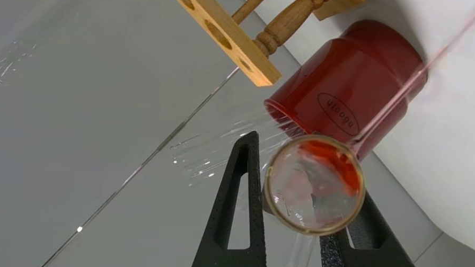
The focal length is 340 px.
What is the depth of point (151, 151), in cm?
41.4
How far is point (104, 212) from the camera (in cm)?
41.9
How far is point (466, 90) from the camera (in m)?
0.216
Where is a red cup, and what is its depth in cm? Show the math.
Position in the image: (335, 95)
Opposite edges: (301, 127), (399, 34)
Apparent size = √((399 − 301)² + (127 − 34)²) = 135 px
Physical size ≈ 9.0 cm
Depth = focal length × physical size / apparent size = 340 × 9.0 / 135 = 22.7 cm
